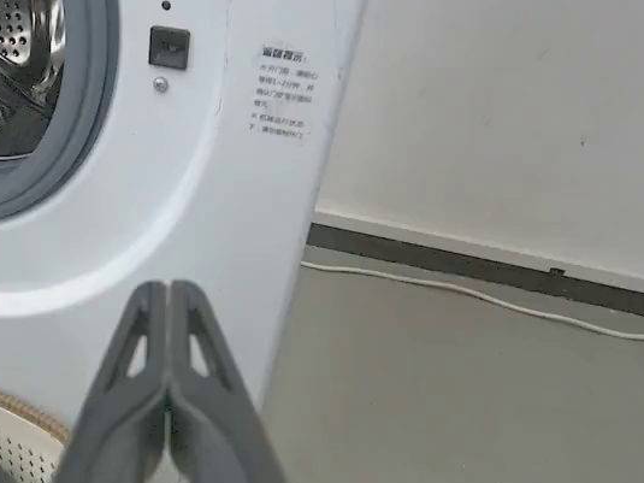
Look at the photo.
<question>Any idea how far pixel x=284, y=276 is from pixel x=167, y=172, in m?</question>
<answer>Around 0.099 metres.</answer>
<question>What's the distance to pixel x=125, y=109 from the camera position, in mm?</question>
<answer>Approximately 345 millimetres.</answer>
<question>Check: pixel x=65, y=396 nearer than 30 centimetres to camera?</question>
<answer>No.</answer>
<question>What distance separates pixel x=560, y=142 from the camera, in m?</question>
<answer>Pixel x=560, y=142 sits about 0.891 metres away.</answer>
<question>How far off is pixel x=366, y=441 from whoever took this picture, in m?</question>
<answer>About 0.733 metres from the camera.</answer>
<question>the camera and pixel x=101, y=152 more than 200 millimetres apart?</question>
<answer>Yes.</answer>
